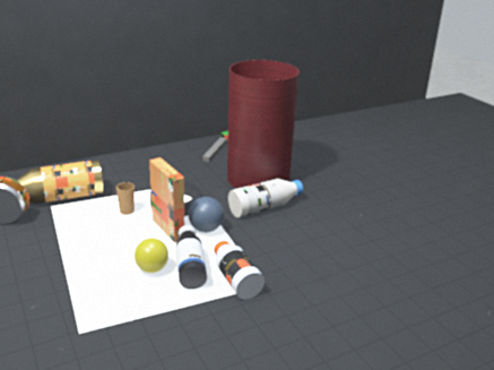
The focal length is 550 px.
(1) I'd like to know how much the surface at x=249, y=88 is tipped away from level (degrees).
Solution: 90
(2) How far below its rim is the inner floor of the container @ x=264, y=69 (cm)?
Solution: 24.4
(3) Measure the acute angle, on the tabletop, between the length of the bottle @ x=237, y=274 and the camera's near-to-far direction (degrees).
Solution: 28
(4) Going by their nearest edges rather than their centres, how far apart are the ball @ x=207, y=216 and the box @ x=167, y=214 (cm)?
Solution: 1.6
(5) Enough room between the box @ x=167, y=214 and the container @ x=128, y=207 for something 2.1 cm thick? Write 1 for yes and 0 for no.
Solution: 1
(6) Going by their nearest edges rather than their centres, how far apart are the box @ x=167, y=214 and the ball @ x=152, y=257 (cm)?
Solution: 5.2
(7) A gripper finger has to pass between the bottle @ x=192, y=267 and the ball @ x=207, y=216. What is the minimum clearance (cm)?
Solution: 1.3
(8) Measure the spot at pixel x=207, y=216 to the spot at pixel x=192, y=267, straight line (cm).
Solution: 14.2
